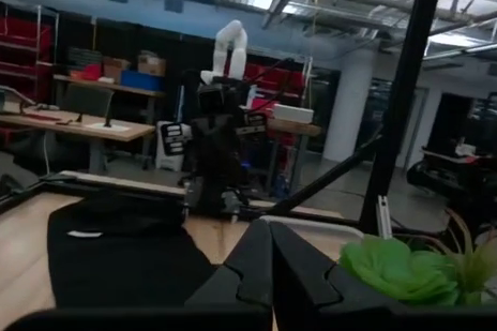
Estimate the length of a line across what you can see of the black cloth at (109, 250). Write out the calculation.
Actual size ≈ 22.5 cm
Edges: (48, 250), (198, 250)
Size in the image = 198 - 48 = 150 px
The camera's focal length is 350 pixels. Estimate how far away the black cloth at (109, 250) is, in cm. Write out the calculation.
Distance = focal length × actual size / size in the image = 350 × 22.5 / 150 = 52.5 cm
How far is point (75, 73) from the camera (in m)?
3.79
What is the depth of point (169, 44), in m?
4.05
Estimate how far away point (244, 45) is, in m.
2.43
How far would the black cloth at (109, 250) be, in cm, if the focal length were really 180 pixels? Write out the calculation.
Distance = focal length × actual size / size in the image = 180 × 22.5 / 150 = 27.0 cm
